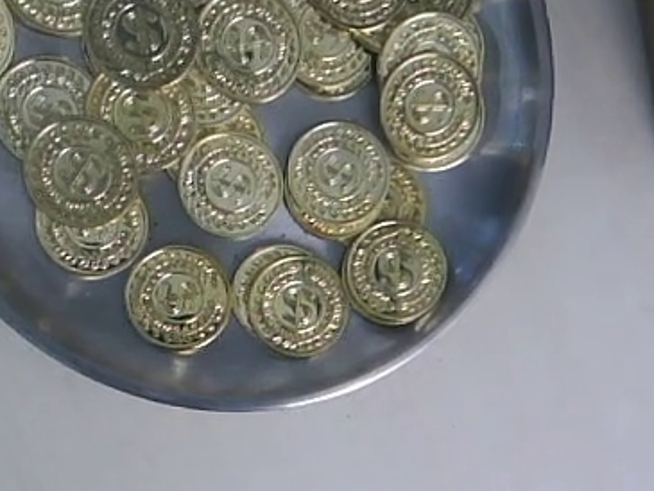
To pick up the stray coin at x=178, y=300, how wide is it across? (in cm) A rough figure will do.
approx. 3 cm

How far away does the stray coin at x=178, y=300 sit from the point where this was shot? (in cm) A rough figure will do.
approx. 29 cm

